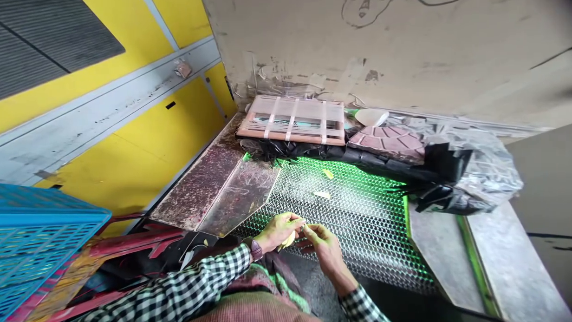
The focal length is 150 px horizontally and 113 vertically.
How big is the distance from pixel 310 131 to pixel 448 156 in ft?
1.08

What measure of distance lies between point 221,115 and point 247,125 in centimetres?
117.6

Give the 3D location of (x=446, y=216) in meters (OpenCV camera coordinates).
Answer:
(0.483, 0.221, 0.472)

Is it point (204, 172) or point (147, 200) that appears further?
point (147, 200)

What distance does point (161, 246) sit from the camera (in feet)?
2.45

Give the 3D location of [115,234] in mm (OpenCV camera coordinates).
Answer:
(-1148, 651, 893)

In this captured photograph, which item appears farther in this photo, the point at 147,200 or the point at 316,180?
the point at 147,200

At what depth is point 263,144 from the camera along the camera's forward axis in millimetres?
440

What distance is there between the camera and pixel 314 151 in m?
0.41

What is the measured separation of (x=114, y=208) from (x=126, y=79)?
3.082 ft

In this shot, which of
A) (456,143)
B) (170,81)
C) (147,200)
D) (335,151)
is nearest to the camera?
(335,151)

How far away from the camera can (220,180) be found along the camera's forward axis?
1.551 ft

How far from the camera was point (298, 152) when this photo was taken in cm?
41.7

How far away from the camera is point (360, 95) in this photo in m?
0.48

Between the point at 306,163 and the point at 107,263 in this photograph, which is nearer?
the point at 306,163

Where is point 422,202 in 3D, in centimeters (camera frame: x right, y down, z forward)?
(36.7, 14.8, 41.9)

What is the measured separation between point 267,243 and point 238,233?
17.8 centimetres

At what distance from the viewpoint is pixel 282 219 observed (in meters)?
0.38

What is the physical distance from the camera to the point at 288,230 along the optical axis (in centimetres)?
34.6

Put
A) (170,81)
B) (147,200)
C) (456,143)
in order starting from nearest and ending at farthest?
(456,143), (170,81), (147,200)

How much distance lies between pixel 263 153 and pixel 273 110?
0.599 feet

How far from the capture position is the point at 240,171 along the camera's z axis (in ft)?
1.68

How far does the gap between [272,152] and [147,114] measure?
0.91 m
